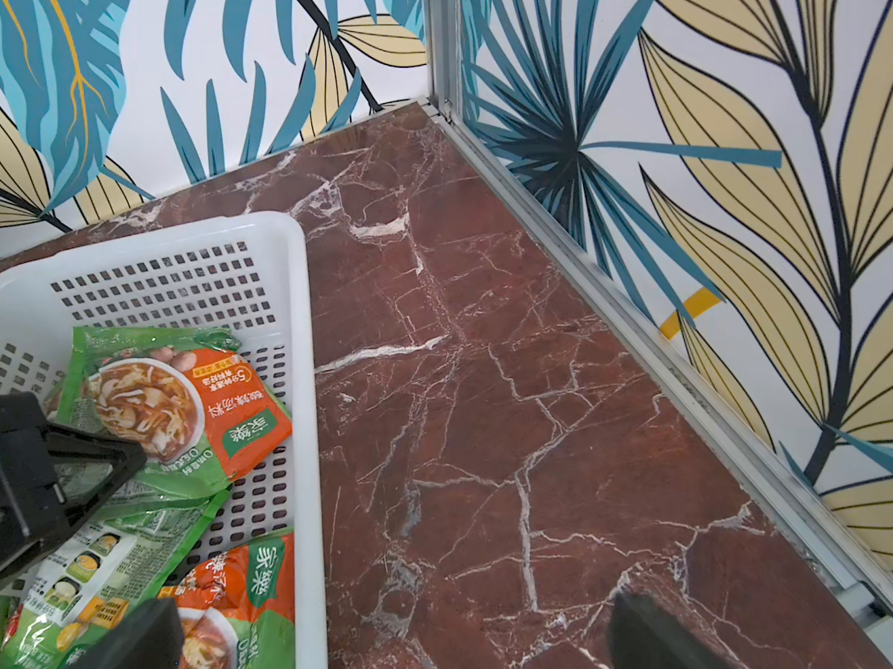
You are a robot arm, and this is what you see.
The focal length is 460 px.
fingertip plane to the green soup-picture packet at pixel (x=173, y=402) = 245 mm
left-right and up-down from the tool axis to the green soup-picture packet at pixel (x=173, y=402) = left by 175 mm, down by 104 mm
